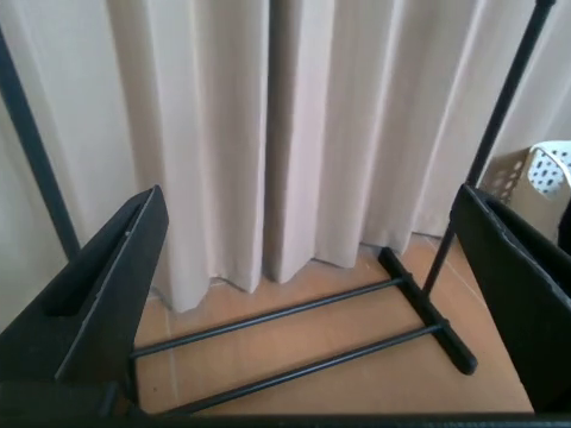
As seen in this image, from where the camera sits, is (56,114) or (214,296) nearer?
(56,114)

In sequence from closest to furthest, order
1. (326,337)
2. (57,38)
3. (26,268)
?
(57,38) → (26,268) → (326,337)

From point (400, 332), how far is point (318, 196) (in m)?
0.402

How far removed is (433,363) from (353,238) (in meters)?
0.355

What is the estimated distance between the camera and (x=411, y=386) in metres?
0.881

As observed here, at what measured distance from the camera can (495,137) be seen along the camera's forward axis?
0.723m

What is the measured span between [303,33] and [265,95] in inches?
4.81

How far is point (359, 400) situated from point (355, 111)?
2.050 ft

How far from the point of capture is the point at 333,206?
0.991 meters

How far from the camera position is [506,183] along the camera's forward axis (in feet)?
3.899

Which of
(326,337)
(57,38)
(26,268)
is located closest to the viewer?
(57,38)

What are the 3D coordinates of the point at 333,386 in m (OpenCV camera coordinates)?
(0.108, 0.387, 0.874)

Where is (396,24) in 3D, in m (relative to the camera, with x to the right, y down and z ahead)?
(0.207, -0.353, 0.724)

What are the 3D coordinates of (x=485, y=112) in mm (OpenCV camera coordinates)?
(499, -254, 969)

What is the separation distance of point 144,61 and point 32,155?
0.241 meters

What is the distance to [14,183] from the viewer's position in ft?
2.419

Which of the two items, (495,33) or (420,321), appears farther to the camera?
(420,321)

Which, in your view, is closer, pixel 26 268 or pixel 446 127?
pixel 26 268

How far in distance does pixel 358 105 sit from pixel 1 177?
27.56 inches

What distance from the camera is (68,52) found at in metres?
0.602

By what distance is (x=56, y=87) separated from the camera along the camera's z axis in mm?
613

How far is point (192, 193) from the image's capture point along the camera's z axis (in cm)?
83.0

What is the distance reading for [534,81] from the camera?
3.237 ft
